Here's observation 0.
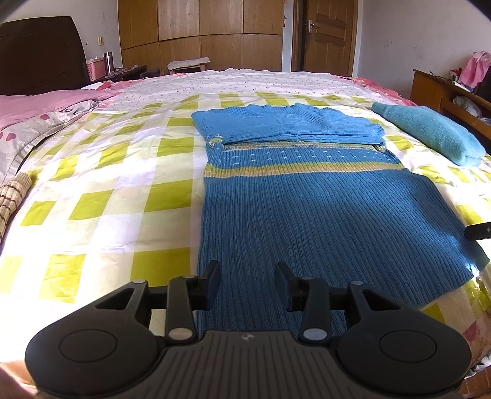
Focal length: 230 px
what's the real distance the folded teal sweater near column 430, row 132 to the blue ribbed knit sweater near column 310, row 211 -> 0.461 meters
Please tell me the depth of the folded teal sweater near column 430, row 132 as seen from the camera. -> 0.398 meters
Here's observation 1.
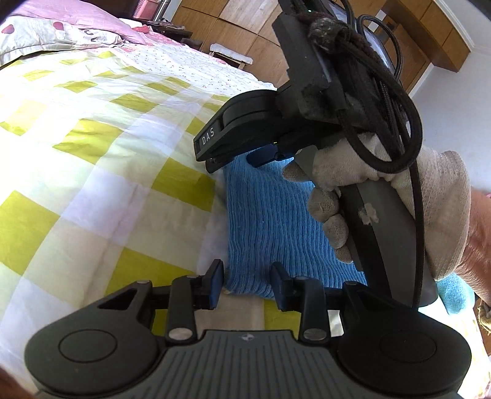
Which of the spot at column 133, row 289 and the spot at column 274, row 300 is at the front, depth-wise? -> The spot at column 133, row 289
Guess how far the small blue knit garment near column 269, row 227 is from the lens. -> 0.196 meters
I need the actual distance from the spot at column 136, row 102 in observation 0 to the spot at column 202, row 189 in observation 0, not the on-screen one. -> 0.622 meters
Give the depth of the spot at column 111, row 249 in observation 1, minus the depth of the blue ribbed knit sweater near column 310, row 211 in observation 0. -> -0.094 meters
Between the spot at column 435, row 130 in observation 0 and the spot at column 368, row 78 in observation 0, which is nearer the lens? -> The spot at column 435, row 130 in observation 0
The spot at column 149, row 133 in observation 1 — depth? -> 0.216 meters
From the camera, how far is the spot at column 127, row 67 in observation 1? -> 0.386 meters
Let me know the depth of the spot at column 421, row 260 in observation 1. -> 0.080 meters
